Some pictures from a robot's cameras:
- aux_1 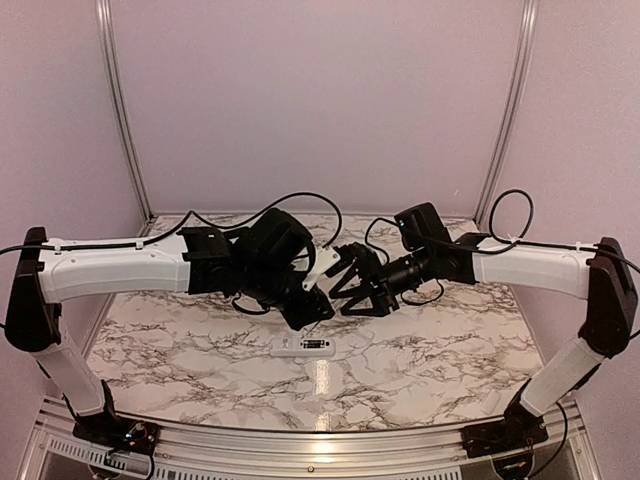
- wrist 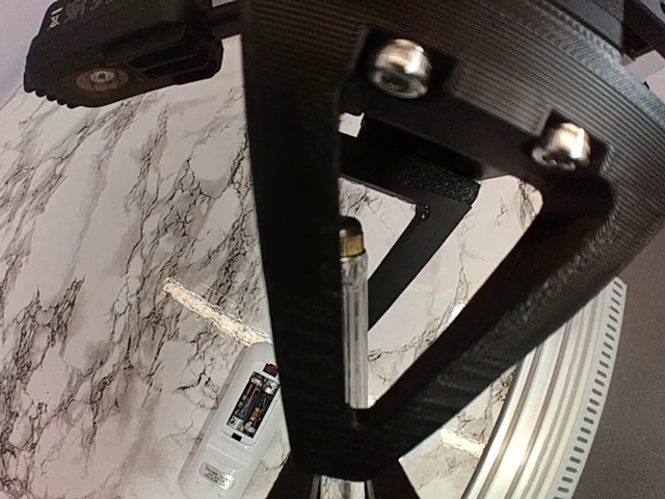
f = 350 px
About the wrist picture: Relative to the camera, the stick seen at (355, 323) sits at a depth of 80 millimetres.
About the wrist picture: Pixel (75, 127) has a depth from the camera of 304 millimetres.
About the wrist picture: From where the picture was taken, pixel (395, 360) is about 272 millimetres away.
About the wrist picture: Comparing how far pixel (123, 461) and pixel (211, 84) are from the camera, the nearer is pixel (123, 461).
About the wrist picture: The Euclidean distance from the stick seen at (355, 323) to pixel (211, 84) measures 359 millimetres.
